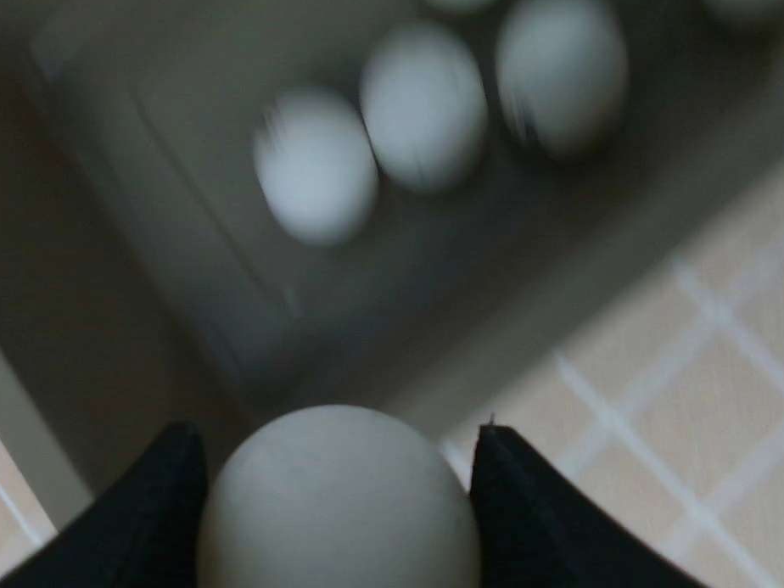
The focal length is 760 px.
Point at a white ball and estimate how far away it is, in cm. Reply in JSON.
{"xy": [424, 101], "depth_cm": 22.9}
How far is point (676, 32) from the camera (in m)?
0.248
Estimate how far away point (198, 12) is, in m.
0.280
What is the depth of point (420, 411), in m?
0.177
